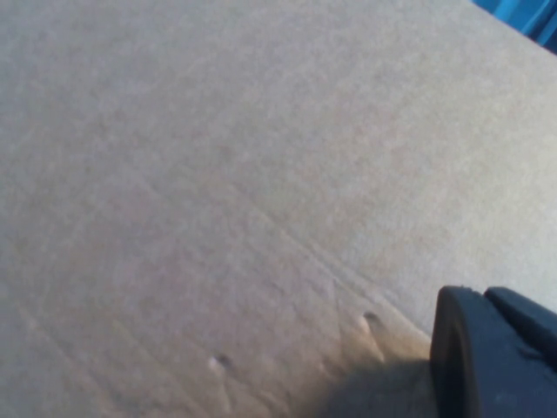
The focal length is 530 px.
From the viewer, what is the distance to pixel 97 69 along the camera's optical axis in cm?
14.2

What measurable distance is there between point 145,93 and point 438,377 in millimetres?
100

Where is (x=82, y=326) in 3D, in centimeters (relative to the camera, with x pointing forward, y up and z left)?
(10.3, -2.2, 3.8)

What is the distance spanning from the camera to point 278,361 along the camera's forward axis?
0.353 ft

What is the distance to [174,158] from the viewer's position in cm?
13.1

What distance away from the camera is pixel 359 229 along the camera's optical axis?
13.1cm

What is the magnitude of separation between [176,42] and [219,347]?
0.302 feet

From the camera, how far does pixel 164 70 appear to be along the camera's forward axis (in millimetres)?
147

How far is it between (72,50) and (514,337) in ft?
0.418

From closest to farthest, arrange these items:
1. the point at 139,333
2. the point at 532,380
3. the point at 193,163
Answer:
the point at 532,380 → the point at 139,333 → the point at 193,163

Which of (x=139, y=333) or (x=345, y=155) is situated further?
(x=345, y=155)

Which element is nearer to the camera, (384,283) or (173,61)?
(384,283)

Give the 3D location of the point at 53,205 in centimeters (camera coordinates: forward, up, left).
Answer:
(11.7, 0.2, 5.0)

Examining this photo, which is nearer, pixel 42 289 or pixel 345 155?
pixel 42 289

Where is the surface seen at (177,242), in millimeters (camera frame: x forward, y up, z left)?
(118, -6, 23)

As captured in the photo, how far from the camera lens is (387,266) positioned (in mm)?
126

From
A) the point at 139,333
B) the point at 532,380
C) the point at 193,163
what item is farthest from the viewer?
the point at 193,163

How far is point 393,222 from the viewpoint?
134mm

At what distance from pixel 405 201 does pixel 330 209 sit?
0.021 meters

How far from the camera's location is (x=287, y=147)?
141 millimetres

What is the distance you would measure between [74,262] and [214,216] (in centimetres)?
3.2

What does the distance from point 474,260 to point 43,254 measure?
0.100 metres

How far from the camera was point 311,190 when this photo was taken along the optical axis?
0.134 meters
